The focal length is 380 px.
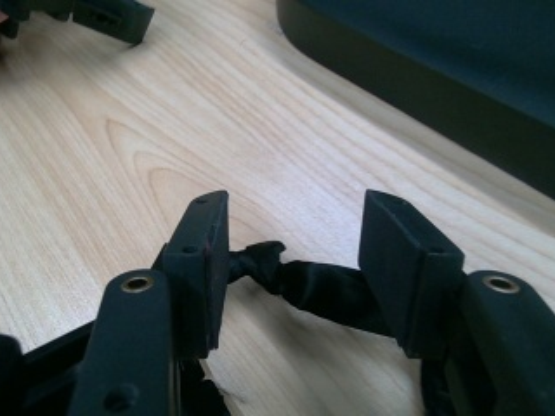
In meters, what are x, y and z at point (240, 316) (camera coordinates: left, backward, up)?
(0.013, -0.131, -0.038)

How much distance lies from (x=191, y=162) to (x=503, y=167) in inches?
5.14

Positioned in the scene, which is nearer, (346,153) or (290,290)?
(290,290)

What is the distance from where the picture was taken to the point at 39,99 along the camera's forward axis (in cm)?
20.7

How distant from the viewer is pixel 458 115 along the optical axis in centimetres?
15.2

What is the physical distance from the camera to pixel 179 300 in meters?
0.074

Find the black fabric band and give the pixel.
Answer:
[306,286]

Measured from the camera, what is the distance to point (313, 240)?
145 millimetres

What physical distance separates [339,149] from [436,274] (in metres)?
0.100

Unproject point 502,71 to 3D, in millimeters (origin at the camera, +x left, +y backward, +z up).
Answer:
(-105, -179, 64)

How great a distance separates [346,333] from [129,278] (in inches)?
3.14

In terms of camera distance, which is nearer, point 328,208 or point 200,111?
point 328,208

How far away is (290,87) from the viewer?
19.1cm

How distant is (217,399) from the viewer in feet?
0.356

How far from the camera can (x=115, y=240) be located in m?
0.153

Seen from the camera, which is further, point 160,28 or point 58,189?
point 160,28

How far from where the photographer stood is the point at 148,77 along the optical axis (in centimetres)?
20.8

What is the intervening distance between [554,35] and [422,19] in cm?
6.3
